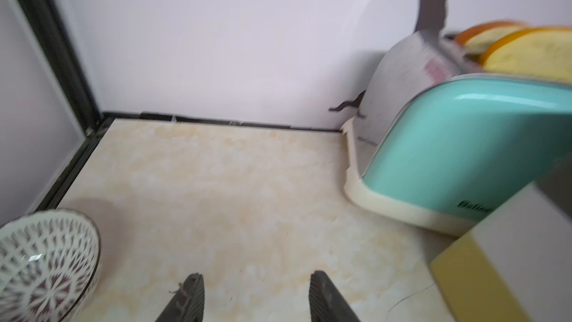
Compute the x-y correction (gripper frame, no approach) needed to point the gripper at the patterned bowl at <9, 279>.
Left 0.226m; down 0.106m.
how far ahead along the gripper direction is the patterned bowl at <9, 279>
0.083m.
